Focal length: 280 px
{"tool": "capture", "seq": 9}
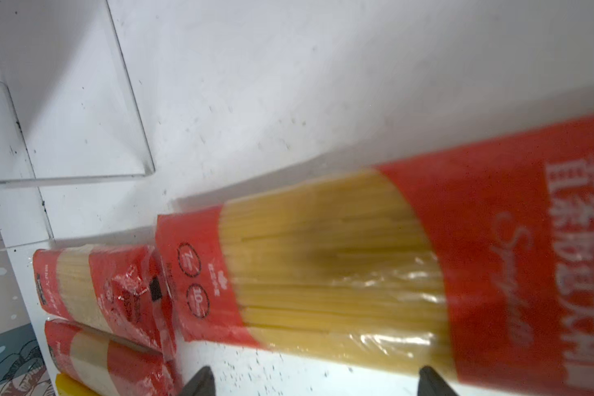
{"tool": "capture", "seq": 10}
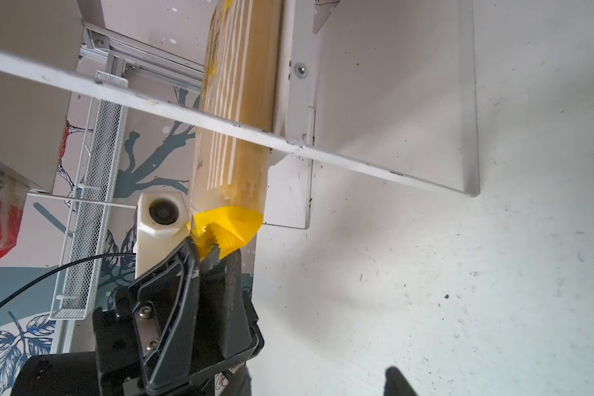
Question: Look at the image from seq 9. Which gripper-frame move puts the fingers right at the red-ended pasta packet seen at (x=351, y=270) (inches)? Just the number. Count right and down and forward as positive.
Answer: 0.6, -0.7, 1.3

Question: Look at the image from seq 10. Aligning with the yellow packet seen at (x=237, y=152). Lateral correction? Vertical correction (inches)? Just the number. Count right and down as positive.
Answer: -1.6, -2.1

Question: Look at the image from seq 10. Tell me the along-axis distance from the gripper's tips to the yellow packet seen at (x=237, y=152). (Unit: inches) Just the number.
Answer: 3.3

